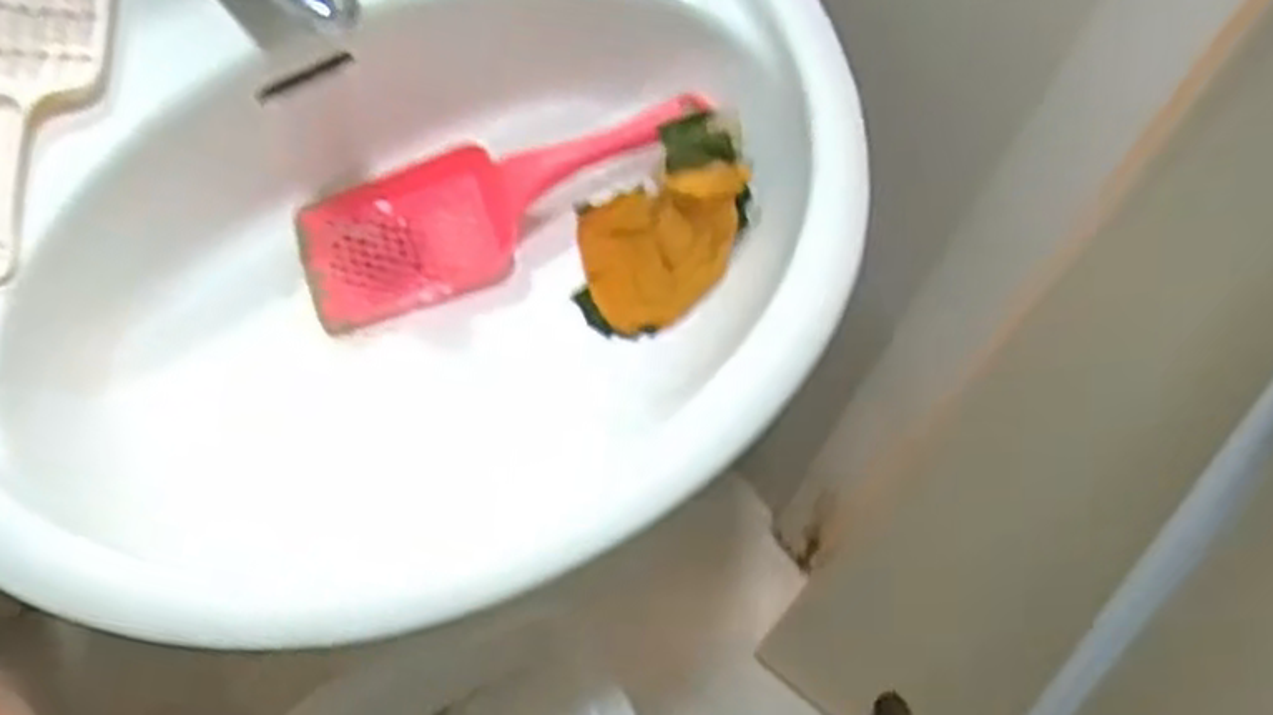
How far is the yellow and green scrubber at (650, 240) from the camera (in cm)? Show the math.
Edges: (575, 304), (738, 146)
True span ≈ 13.3 cm
Span in pixels = √((738 − 575)² + (304 − 146)²) = 227 px
Focal length ≈ 1180 px
Depth = focal length × true span / span in pixels = 1180 × 13.3 / 227 = 69.1 cm
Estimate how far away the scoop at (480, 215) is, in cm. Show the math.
Edges: (299, 253), (711, 106)
True span ≈ 26.9 cm
Span in pixels = √((711 − 299)² + (253 − 106)²) = 437 px
Depth = focal length × true span / span in pixels = 1180 × 26.9 / 437 = 72.6 cm
